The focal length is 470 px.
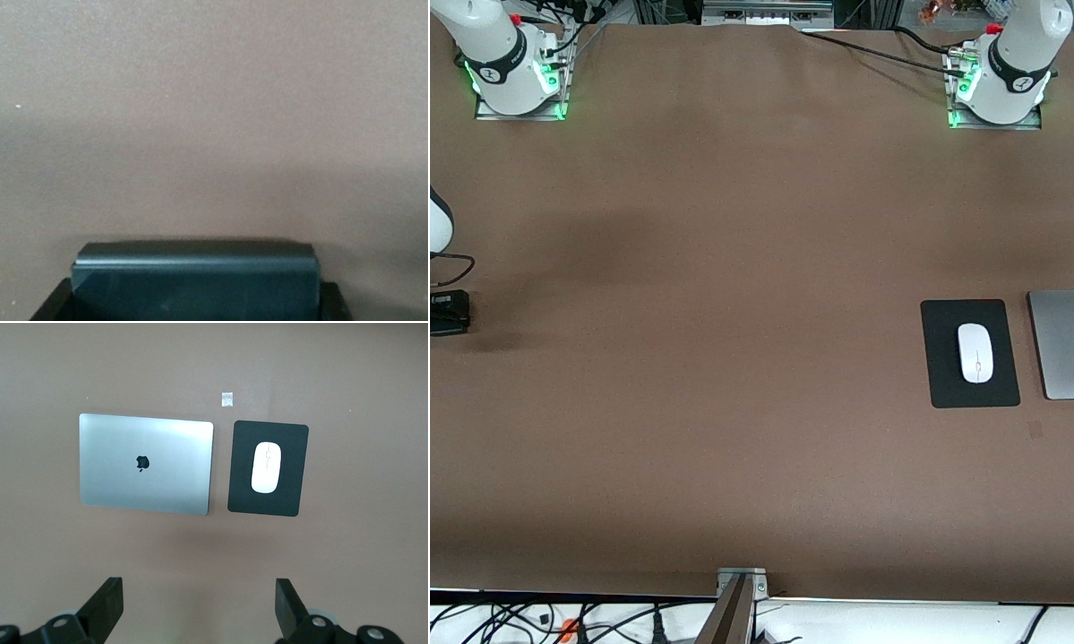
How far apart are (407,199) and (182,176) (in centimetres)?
7.3

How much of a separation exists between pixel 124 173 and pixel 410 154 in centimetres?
9.4

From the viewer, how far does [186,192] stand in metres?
0.16

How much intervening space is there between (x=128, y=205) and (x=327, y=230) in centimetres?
6.7

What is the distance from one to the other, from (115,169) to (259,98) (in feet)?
0.18

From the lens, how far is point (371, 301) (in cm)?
15.5

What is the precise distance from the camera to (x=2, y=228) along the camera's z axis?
0.17 m

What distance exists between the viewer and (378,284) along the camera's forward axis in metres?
0.15

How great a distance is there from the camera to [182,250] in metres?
0.14

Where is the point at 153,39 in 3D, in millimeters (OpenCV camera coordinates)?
(-20, -40, 151)

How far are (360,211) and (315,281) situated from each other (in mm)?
29

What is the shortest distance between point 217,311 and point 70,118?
79 millimetres

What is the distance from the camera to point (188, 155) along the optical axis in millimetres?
155

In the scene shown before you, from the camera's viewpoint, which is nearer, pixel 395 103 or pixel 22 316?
pixel 395 103

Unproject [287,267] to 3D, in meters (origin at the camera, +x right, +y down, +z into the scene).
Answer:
(0.021, 0.031, 0.137)

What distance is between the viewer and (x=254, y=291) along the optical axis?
138 mm

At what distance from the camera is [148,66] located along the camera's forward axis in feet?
0.50

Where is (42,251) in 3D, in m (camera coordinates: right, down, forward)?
(-0.059, 0.031, 0.167)

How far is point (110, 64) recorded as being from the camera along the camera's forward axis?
0.506ft

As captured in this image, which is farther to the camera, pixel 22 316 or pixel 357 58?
pixel 22 316
